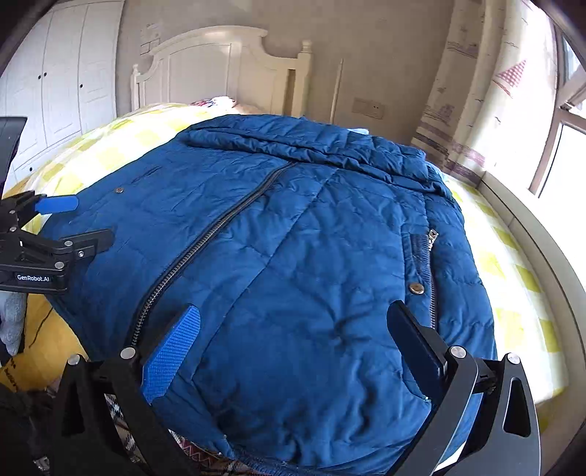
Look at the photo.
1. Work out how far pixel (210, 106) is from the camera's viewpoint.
roughly 93.2 centimetres
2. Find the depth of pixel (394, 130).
roughly 107.2 centimetres
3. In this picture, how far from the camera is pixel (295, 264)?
roughly 16.1 centimetres
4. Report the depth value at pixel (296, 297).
roughly 14.1 centimetres
